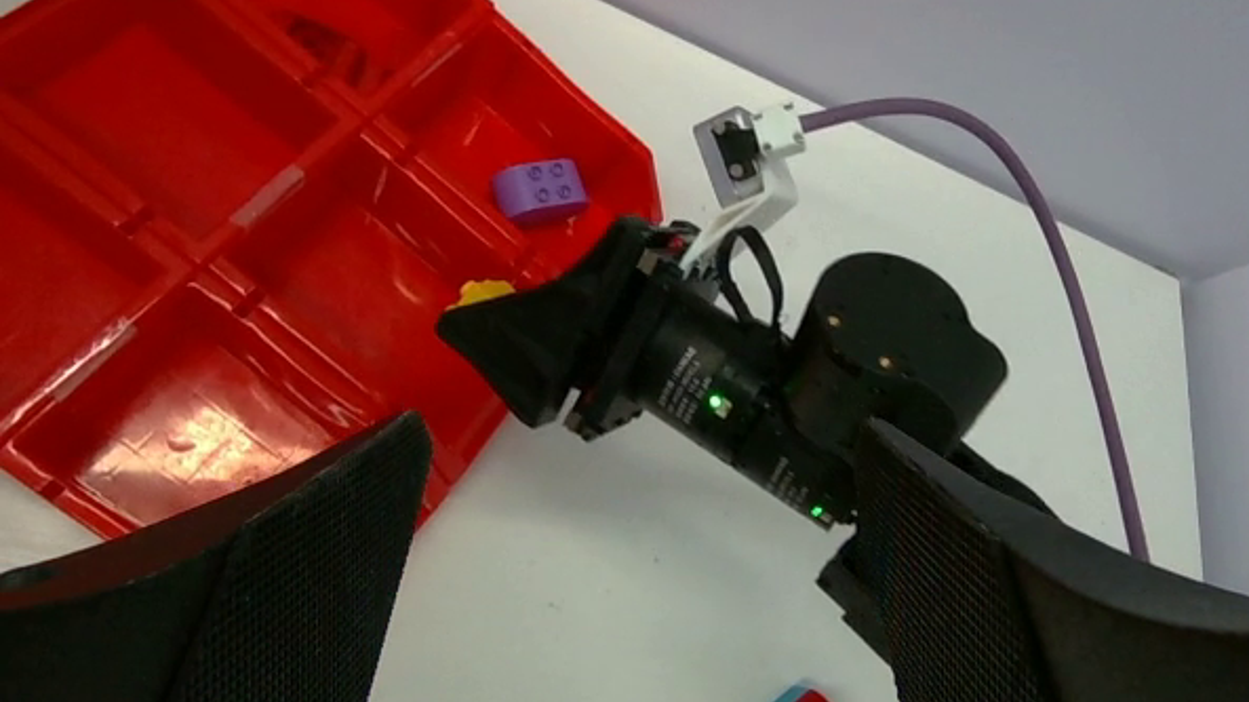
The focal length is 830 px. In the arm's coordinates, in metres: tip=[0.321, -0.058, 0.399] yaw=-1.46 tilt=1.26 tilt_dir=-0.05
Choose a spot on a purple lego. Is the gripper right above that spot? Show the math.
Purple lego: pixel (544, 190)
Going straight down, the gripper lands at: (360, 555)
Error right in the picture ≈ 0.079 m
Error up in the picture ≈ 0.233 m
Picture right, in the arm's axes = (cos(yaw), sin(yaw)) = (cos(-1.46), sin(-1.46)) = (0.111, -0.994)
Picture up, in the arm's axes = (-sin(yaw), cos(yaw)) = (0.994, 0.111)
Move = error right × picture right + error up × picture up = 0.079 × (0.111, -0.994) + 0.233 × (0.994, 0.111) = (0.240, -0.053) m
New position = tip + move = (0.321, -0.058) + (0.240, -0.053) = (0.561, -0.111) m
Distance to move = √(0.240² + (-0.053)²) = 0.246 m
Lined up (within 0.02 m)? 0.246 ≥ 0.02, so no
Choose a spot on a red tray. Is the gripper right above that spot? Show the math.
Red tray: pixel (264, 110)
Going straight down, the gripper lands at: (360, 555)
Error right in the picture ≈ -0.093 m
Error up in the picture ≈ 0.249 m
Picture right, in the arm's axes = (cos(yaw), sin(yaw)) = (cos(-1.46), sin(-1.46)) = (0.111, -0.994)
Picture up, in the arm's axes = (-sin(yaw), cos(yaw)) = (0.994, 0.111)
Move = error right × picture right + error up × picture up = -0.093 × (0.111, -0.994) + 0.249 × (0.994, 0.111) = (0.237, 0.120) m
New position = tip + move = (0.321, -0.058) + (0.237, 0.120) = (0.558, 0.062) m
Distance to move = √(0.237² + 0.120²) = 0.266 m
Lined up (within 0.02 m)? 0.266 ≥ 0.02, so no
